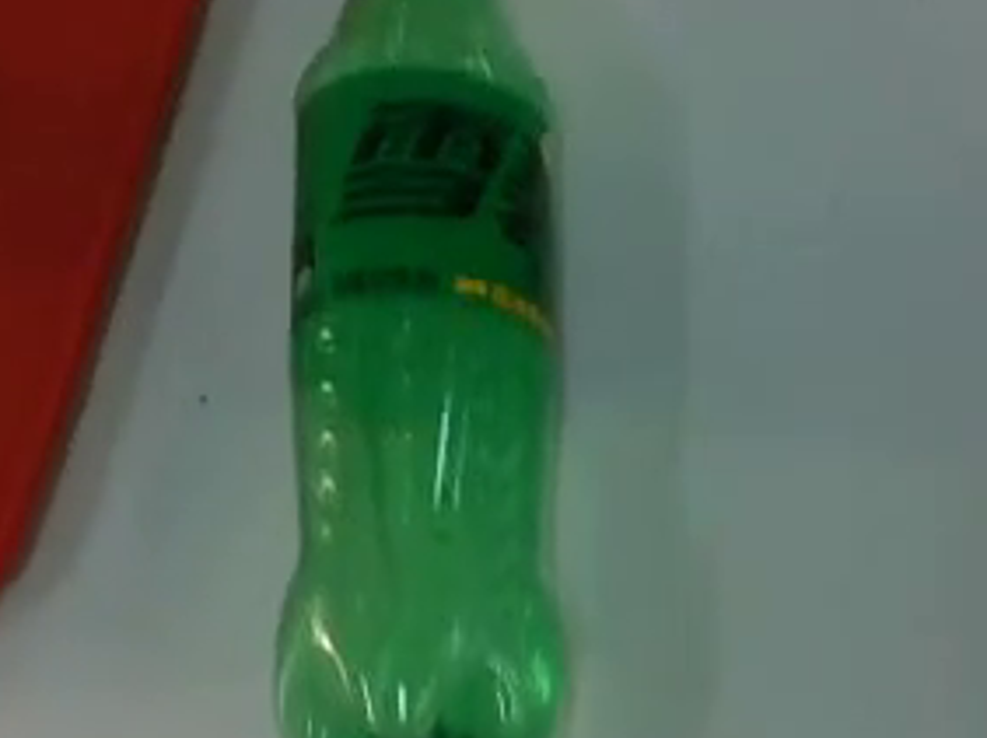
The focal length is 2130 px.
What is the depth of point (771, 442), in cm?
49.8
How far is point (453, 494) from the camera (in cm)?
44.7
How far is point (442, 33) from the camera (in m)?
0.49
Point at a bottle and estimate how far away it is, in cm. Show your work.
Location: (418, 645)
Edges: (295, 316), (551, 316)
Size in pixels = 551 − 295 = 256 px
True size ≈ 5.7 cm
Depth = focal length × true size ÷ size in pixels = 2130 × 5.7 ÷ 256 = 47.4 cm
